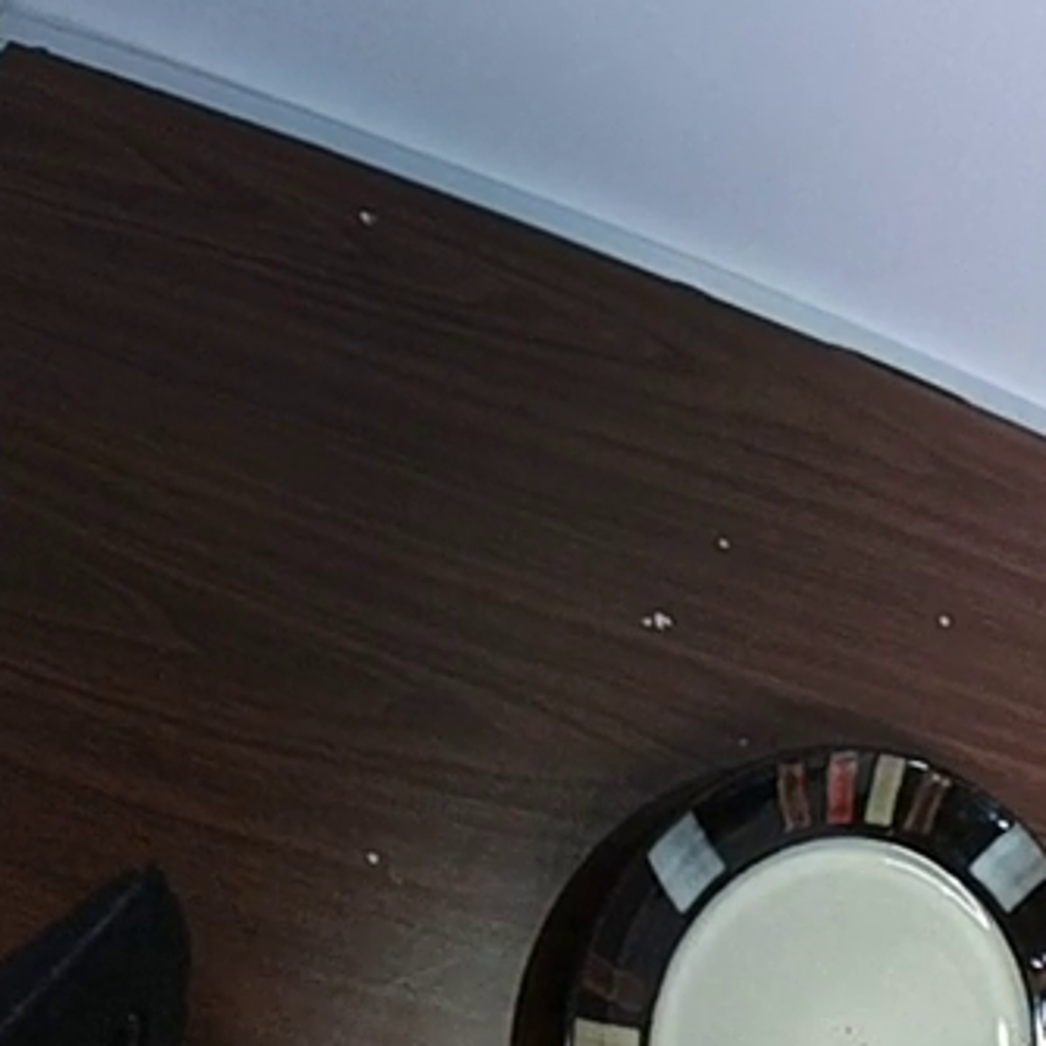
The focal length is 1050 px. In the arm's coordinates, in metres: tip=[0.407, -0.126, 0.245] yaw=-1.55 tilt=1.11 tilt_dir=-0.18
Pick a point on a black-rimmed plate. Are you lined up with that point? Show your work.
Black-rimmed plate: pixel (825, 944)
Spot straight below the gripper: (326, 1027)
Error right in the image ≈ 0.166 m
Error up in the image ≈ 0.035 m
Image right, in the arm's axes = (cos(yaw), sin(yaw)) = (cos(-1.55), sin(-1.55)) = (0.021, -1.000)
Image up, in the arm's axes = (-sin(yaw), cos(yaw)) = (1.000, 0.021)
Move = error right × image right + error up × image up = 0.166 × (0.021, -1.000) + 0.035 × (1.000, 0.021) = (0.038, -0.165) m
Goal = tip + move = (0.407, -0.126) + (0.038, -0.165) = (0.445, -0.291) m
Distance to move = √(0.038² + (-0.165)²) = 0.169 m
Lined up (within 0.02 m)? 0.169 ≥ 0.02, so no
